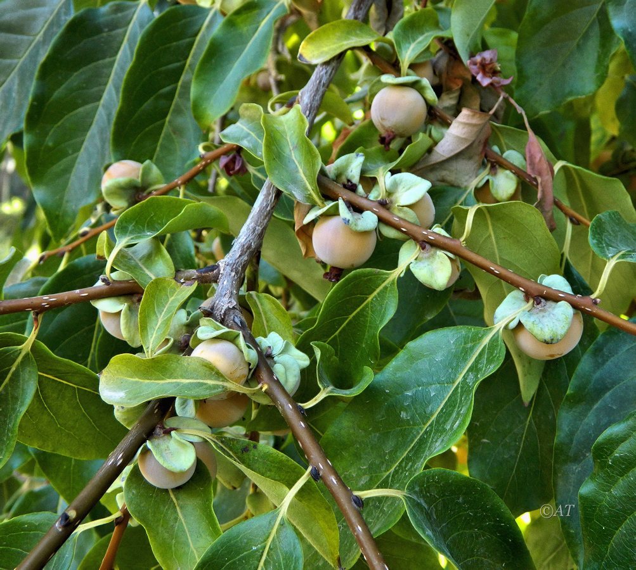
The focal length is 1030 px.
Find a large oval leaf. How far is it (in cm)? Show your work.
Pixel: (163, 90)
Edges: (146, 159), (184, 6)
Size in the image = sqrt((184 - 146)^2 + (159 - 6)^2) = 158 px
True size ≈ 6.3 cm
Depth = focal length * true size / size in the image = 1030 * 6.3 / 158 = 41.1 cm
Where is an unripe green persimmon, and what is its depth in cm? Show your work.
Pixel: (549, 349)
Edges: (518, 346), (583, 333)
Size in the image = sqrt((583 - 518)^2 + (346 - 333)^2) = 66 px
True size ≈ 1.9 cm
Depth = focal length * true size / size in the image = 1030 * 1.9 / 66 = 29.7 cm
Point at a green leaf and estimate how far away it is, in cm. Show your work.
Pixel: (410, 416)
Edges: (342, 553), (477, 329)
Size in the image = sqrt((477 - 342)^2 + (553 - 329)^2) = 262 px
True size ≈ 7.6 cm
Depth = focal length * true size / size in the image = 1030 * 7.6 / 262 = 29.9 cm
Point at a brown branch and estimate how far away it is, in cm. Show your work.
Pixel: (489, 151)
Edges: (362, 49), (589, 225)
Size in the image = sqrt((589 - 362)^2 + (225 - 49)^2) = 287 px
True size ≈ 9.8 cm
Depth = focal length * true size / size in the image = 1030 * 9.8 / 287 = 35.2 cm
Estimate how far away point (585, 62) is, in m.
0.380
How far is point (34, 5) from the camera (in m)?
0.449
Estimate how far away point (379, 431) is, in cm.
29.7
